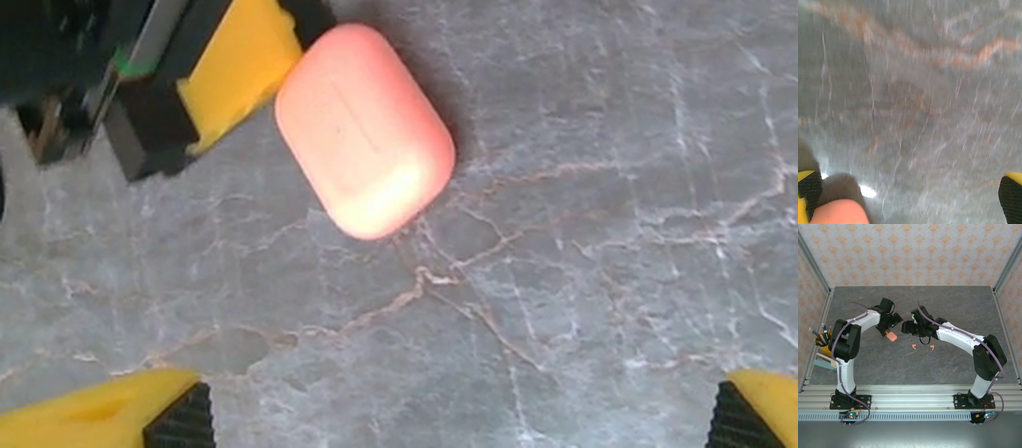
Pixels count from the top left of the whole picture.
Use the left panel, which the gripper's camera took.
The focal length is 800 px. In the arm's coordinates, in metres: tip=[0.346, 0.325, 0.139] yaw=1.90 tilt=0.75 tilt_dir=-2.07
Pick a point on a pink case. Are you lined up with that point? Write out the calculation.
Pink case: pixel (365, 128)
Going straight down, the gripper lands at: (719, 281)
Gap right in the picture: about -0.090 m
Gap up in the picture: about 0.038 m
Picture right, in the arm's axes = (cos(yaw), sin(yaw)) = (cos(1.90), sin(1.90)) = (-0.323, 0.946)
Picture up, in the arm's axes = (-sin(yaw), cos(yaw)) = (-0.946, -0.323)
Move = gap right * picture right + gap up * picture up = -0.090 * (-0.323, 0.946) + 0.038 * (-0.946, -0.323) = (-0.007, -0.097) m
New position = tip + move = (0.346, 0.325) + (-0.007, -0.097) = (0.339, 0.228) m
Distance to move = sqrt((-0.007)^2 + (-0.097)^2) = 0.097 m
Lined up (within 0.02 m)? 0.097 >= 0.02, so no
